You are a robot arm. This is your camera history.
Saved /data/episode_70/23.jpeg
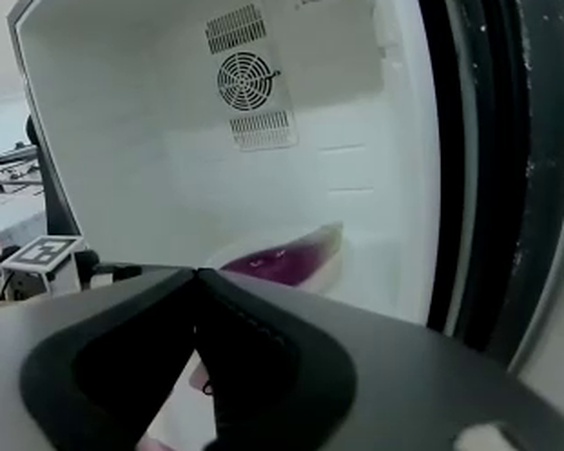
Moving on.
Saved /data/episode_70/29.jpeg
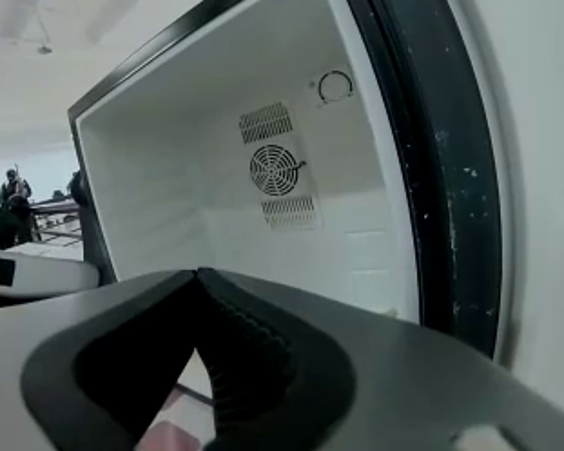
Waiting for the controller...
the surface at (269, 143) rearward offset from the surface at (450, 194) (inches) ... 12.3
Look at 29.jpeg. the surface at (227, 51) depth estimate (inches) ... 8.8
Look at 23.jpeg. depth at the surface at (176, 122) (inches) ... 16.5
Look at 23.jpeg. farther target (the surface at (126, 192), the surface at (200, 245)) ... surface at (200, 245)
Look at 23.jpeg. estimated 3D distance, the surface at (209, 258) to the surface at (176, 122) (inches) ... 9.6
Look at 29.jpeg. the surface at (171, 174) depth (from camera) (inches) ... 18.7
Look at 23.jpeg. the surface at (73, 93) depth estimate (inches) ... 10.3
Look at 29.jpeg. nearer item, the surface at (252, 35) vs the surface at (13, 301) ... surface at (13, 301)
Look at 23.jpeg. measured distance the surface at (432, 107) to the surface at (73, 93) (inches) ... 15.5
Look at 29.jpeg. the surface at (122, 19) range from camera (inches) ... 115.5
